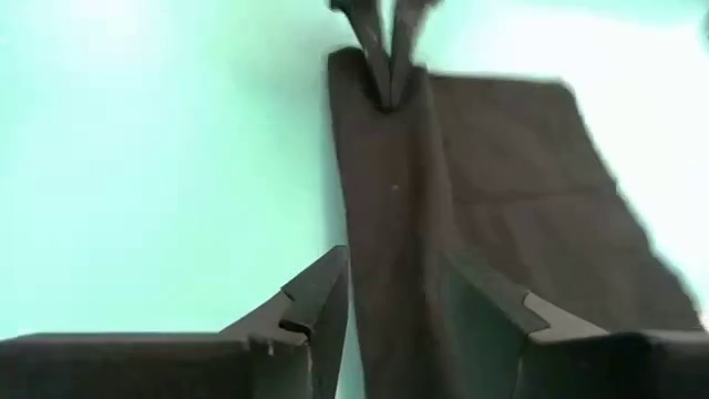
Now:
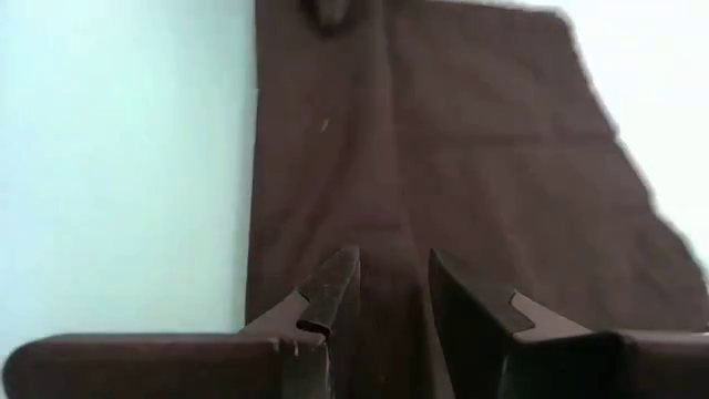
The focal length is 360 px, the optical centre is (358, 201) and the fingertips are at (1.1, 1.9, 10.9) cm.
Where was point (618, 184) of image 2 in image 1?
[620, 228]
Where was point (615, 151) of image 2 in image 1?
[616, 199]
